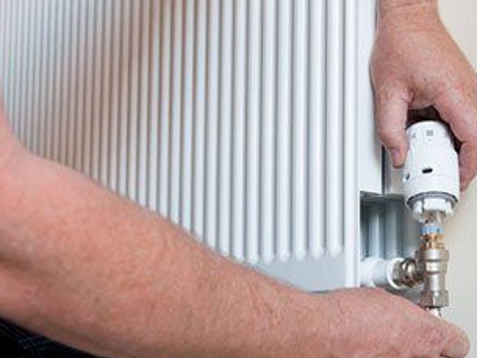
(1) What depth would a depth sensor at the camera report for the white valve head at pixel (430, 171)?
Solution: 1.073 meters.
(2) distance the white valve head at pixel (430, 171) and the thermostatic radiator valve at pixel (430, 214)
Solution: 0.041 meters.
(3) Let me check the distance from point (257, 216) to point (177, 182).
Solution: 0.148 meters.
(4) need distance point (5, 352) to point (196, 69)
Solution: 0.435 meters.
(5) Along the viewing direction, how far away is the thermostatic radiator valve at pixel (430, 214)?
Solution: 1.090 meters.
